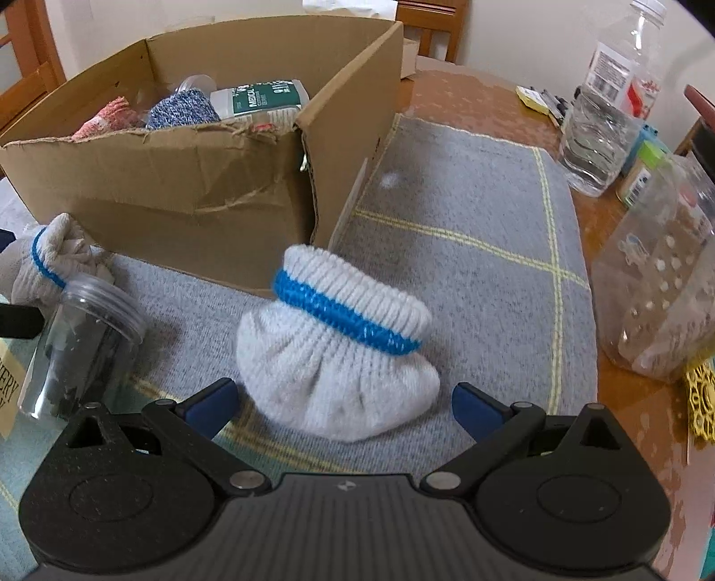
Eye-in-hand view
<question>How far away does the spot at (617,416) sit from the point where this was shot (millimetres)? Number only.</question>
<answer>141</answer>
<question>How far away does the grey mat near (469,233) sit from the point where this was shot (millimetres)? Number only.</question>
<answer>205</answer>
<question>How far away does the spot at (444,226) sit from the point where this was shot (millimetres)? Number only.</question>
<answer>207</answer>
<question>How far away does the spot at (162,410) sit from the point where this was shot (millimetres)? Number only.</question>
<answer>80</answer>
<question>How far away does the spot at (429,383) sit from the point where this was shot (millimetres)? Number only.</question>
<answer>119</answer>
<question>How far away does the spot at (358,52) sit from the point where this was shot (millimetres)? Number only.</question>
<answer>222</answer>
